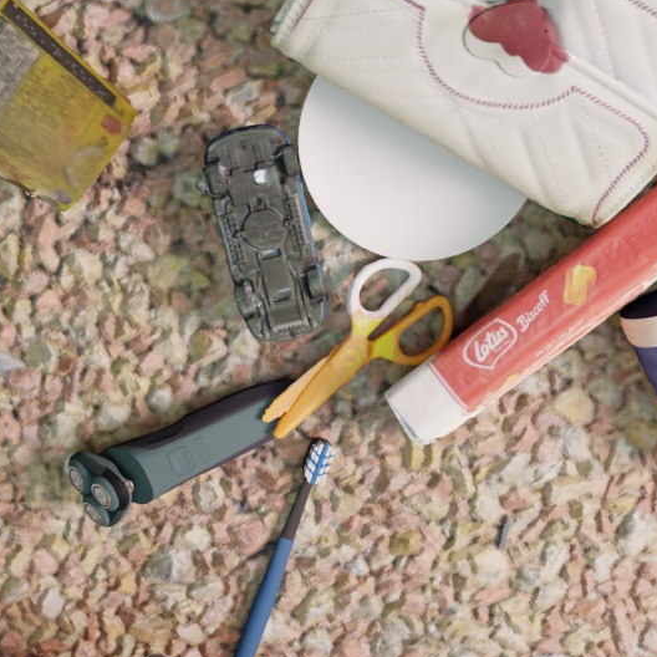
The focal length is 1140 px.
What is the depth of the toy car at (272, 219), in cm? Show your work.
Opposite edges: (240, 127), (289, 339)
Real span across the view: about 12.0 cm
Span in pixels = sqrt((289 - 240)^2 + (339 - 127)^2) = 218 px
Distance from the camera = focal length * real span / span in pixels = 1140 * 12.0 / 218 = 62.8 cm
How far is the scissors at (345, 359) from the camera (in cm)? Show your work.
Opposite edges: (262, 415), (452, 312)
Real span across the view: about 12.2 cm
Span in pixels = sqrt((452 - 262)^2 + (415 - 312)^2) = 216 px
Distance from the camera = focal length * real span / span in pixels = 1140 * 12.2 / 216 = 64.4 cm
